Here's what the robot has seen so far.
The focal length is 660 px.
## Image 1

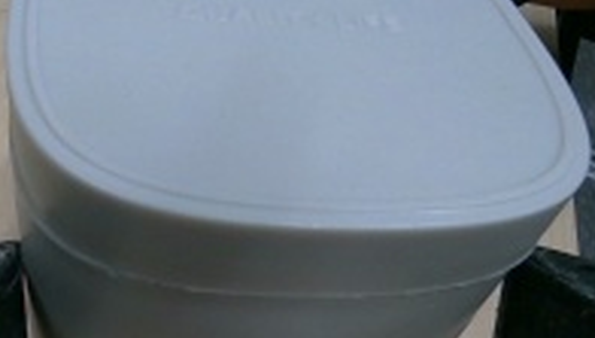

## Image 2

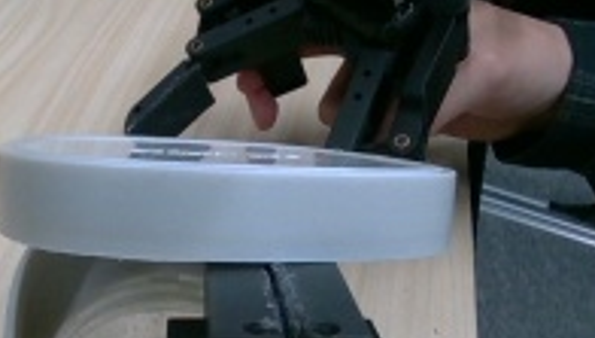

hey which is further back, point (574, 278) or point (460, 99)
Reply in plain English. Ranking point (574, 278) and point (460, 99) by depth, the farther comes out as point (574, 278).
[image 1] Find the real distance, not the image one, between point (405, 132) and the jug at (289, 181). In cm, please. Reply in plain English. From point (405, 132) to the jug at (289, 181) it is 1.9 centimetres.
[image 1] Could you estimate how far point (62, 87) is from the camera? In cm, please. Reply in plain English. The depth of point (62, 87) is 8.0 centimetres.
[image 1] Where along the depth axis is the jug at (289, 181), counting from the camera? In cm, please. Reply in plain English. Relative to the camera, the jug at (289, 181) sits at a depth of 7.7 centimetres.
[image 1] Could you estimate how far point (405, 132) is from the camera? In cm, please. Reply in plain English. The distance from the camera to point (405, 132) comes out to 8.9 centimetres.
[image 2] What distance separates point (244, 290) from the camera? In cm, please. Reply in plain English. The picture puts point (244, 290) at a depth of 9.2 centimetres.
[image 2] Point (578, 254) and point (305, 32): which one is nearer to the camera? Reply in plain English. Of point (578, 254) and point (305, 32), nearest the camera position is point (305, 32).
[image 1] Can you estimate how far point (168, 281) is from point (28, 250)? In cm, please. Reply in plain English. The real-world distance between point (28, 250) and point (168, 281) is approximately 2.2 centimetres.
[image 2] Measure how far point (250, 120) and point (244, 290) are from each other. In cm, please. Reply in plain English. A string stretched from point (250, 120) to point (244, 290) would measure 28.1 centimetres.
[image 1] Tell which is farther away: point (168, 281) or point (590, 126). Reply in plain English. From the camera's viewpoint, the farther of point (168, 281) and point (590, 126) is point (590, 126).
